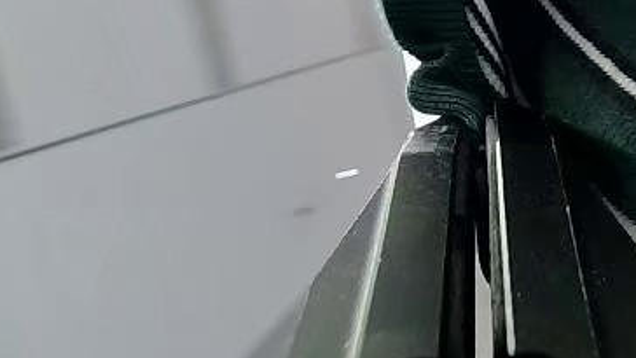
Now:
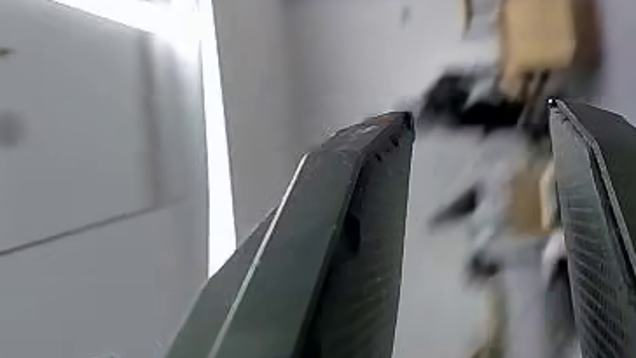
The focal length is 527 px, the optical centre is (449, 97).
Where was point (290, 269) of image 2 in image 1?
on the gripper
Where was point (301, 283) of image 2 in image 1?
on the gripper
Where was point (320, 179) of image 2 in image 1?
on the gripper
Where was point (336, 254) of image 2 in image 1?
on the gripper
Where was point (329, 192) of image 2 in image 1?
on the gripper
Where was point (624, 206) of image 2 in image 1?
on the gripper
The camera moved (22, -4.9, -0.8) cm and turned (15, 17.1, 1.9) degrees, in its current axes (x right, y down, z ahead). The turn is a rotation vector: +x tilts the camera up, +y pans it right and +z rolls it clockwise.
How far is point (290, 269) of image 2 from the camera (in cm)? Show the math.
Same point in image 1: it moves with the camera, so can't triangulate
Estimated depth ≈ 5.9 cm
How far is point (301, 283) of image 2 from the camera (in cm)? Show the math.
Same point in image 1: it moves with the camera, so can't triangulate
Estimated depth ≈ 5.8 cm
